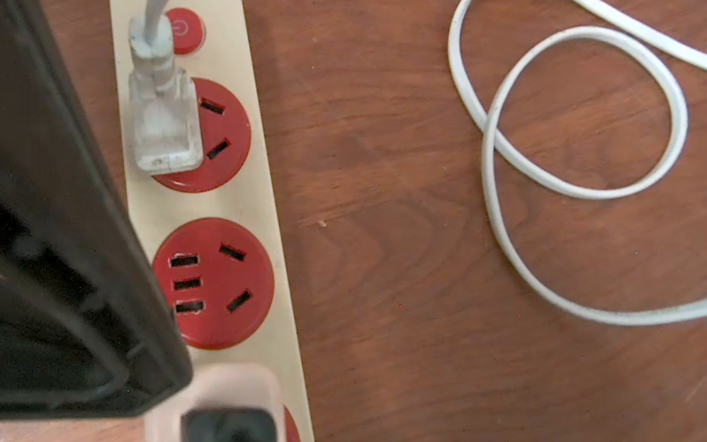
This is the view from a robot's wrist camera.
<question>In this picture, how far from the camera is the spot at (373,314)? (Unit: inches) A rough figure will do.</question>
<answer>Maybe 7 inches.</answer>
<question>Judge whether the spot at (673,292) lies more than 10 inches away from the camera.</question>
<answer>no</answer>
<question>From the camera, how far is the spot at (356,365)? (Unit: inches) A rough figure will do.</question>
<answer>Approximately 7 inches.</answer>
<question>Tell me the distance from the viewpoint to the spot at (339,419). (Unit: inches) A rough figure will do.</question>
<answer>It's roughly 6 inches from the lens.</answer>
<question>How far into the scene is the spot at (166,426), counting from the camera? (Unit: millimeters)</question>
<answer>It's roughly 77 millimeters from the lens.</answer>
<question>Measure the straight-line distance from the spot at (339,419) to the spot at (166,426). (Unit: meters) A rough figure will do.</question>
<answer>I get 0.09 meters.</answer>
